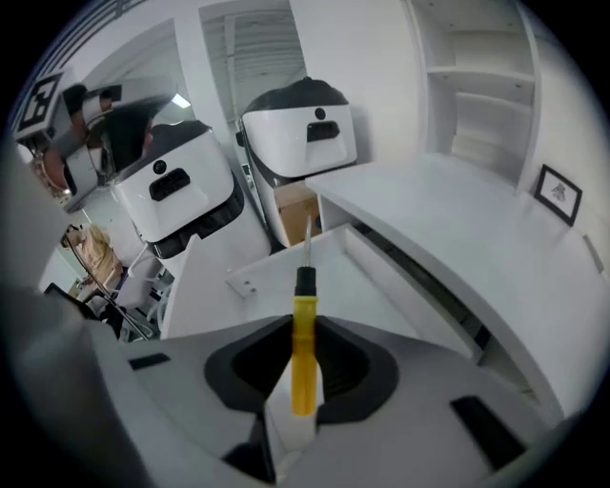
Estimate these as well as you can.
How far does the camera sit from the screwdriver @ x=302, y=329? 3.8 in.
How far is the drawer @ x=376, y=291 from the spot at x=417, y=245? 8.2 in.
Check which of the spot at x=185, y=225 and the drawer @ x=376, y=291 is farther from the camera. The spot at x=185, y=225.
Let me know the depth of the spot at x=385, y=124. 21.7 in.
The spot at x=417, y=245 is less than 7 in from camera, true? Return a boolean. True
